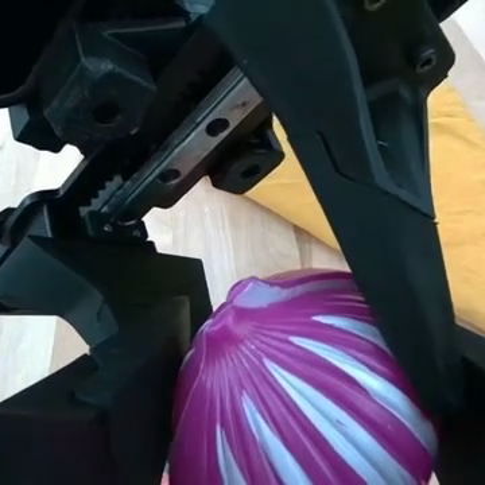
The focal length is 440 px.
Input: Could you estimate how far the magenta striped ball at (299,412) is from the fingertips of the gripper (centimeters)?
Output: 3.9
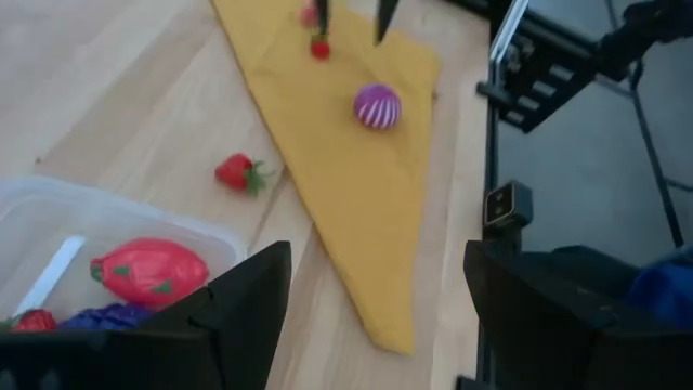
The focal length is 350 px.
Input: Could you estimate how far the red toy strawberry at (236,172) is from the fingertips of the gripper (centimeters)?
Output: 23.5
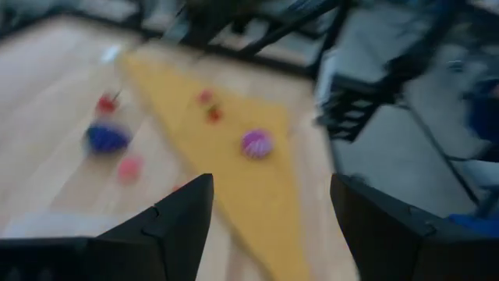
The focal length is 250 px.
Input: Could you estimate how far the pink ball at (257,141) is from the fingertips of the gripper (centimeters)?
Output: 33.4
